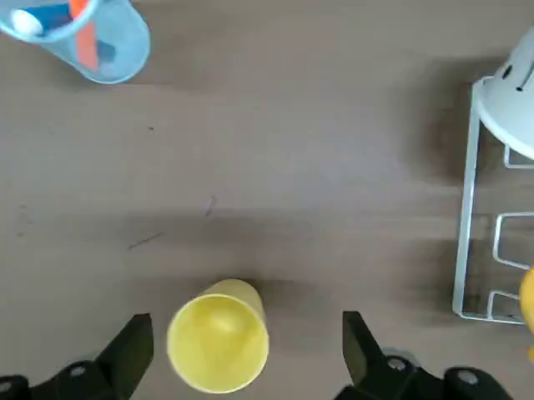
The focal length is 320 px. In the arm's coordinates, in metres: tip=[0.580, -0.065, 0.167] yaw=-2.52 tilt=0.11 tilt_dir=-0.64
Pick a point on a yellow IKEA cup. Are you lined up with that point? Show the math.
Yellow IKEA cup: pixel (218, 337)
Where the gripper would land: (265, 254)
Offset right in the picture ≈ -0.044 m
Offset up in the picture ≈ -0.073 m
Picture right, in the arm's axes = (cos(yaw), sin(yaw)) = (cos(-2.52), sin(-2.52)) = (-0.813, -0.582)
Picture up, in the arm's axes = (-sin(yaw), cos(yaw)) = (0.582, -0.813)
Move = offset right × picture right + offset up × picture up = -0.044 × (-0.813, -0.582) + (-0.073) × (0.582, -0.813) = (-0.007, 0.085) m
New position = tip + move = (0.580, -0.065) + (-0.007, 0.085) = (0.573, 0.020) m
Length of the move = √((-0.007)² + 0.085²) = 0.085 m
Lined up (within 0.02 m)? 0.085 ≥ 0.02, so no
